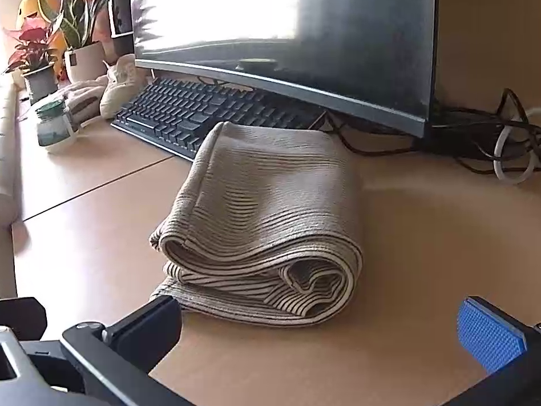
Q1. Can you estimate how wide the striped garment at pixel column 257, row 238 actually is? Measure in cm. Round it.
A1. 13 cm.

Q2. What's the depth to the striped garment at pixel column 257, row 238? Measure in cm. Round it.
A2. 29 cm.

